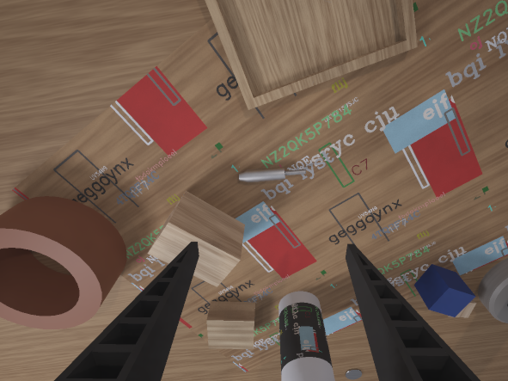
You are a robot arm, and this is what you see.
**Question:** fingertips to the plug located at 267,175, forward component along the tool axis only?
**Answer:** Estimated 91 mm.

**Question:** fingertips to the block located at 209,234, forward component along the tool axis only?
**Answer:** Estimated 62 mm.

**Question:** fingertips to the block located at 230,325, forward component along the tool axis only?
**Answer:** Estimated 82 mm.

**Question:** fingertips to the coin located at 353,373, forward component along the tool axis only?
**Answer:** Estimated 113 mm.

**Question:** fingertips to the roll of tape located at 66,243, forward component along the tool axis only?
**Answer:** Estimated 54 mm.

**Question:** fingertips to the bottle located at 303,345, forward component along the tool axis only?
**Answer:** Estimated 45 mm.

